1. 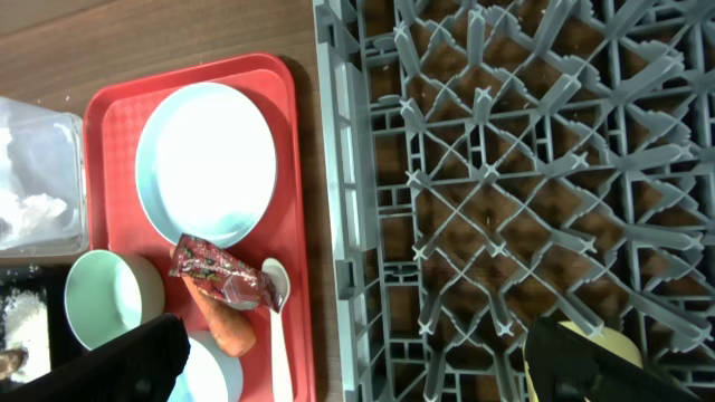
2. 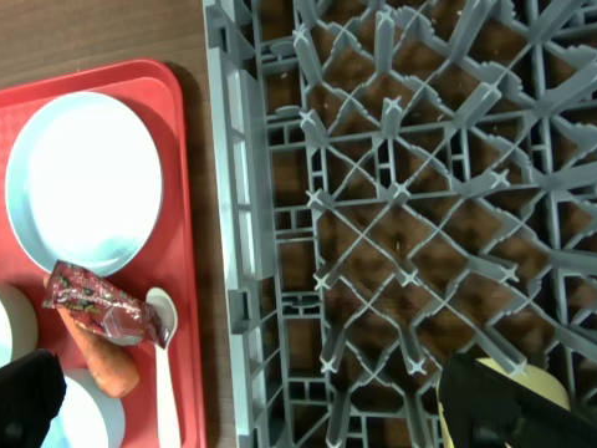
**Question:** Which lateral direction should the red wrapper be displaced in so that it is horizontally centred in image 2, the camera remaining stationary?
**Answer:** right

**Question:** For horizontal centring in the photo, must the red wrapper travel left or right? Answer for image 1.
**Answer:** right

